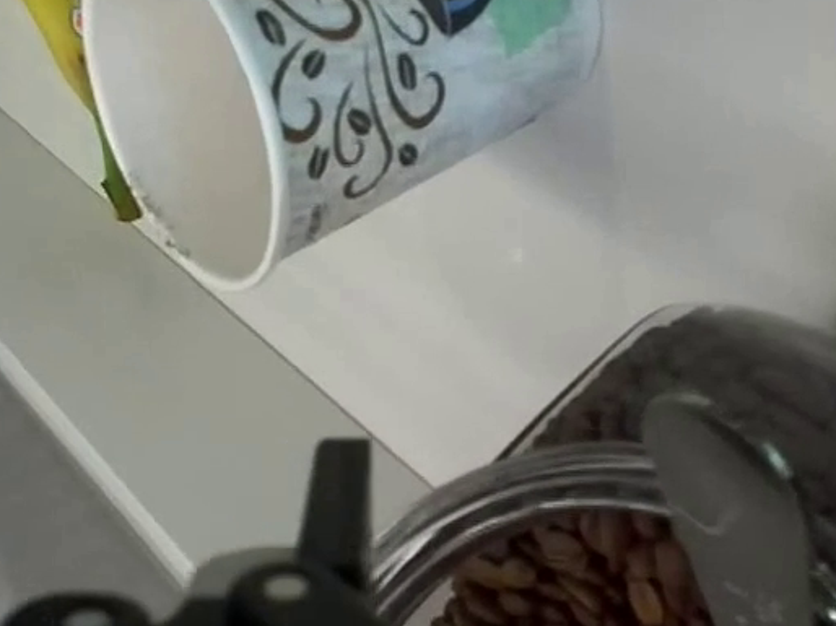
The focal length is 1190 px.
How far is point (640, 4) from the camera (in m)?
0.303
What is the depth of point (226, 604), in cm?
11.8
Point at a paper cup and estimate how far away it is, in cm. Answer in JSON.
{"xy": [322, 47], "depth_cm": 25.6}
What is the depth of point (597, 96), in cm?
32.8
